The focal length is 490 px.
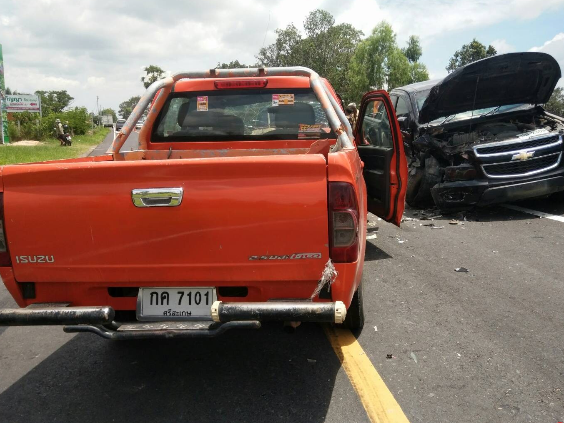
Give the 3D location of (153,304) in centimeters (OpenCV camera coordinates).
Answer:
(-72, 52, 276)

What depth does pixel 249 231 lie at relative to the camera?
2.55 metres

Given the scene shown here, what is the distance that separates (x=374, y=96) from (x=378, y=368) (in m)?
3.08

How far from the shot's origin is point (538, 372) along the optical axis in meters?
2.97

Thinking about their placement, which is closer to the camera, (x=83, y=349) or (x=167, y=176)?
(x=167, y=176)

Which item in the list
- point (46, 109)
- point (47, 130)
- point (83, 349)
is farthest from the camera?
point (46, 109)

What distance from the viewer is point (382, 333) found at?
11.9 ft

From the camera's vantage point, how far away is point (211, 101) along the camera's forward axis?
4.43m

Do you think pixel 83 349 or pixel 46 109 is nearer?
pixel 83 349

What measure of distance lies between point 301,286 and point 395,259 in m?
3.04

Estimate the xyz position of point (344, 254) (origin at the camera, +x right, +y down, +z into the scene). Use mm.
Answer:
(327, 228, 2584)

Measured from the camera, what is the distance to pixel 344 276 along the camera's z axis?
261 cm

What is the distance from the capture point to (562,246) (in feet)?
18.3

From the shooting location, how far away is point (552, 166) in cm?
700

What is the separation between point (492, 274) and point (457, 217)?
281 centimetres

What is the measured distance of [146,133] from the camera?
4.46 m

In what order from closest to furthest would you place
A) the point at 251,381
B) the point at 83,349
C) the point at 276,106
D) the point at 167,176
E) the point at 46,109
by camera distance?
the point at 167,176, the point at 251,381, the point at 83,349, the point at 276,106, the point at 46,109

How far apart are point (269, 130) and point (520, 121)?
544 centimetres

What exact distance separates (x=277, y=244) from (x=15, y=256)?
145cm

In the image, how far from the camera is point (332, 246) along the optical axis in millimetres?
2566

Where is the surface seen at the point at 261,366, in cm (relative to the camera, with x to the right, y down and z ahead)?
(-14, 102, 322)

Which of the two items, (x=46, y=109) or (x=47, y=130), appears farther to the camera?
(x=46, y=109)

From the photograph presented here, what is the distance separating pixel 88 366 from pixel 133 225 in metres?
1.32
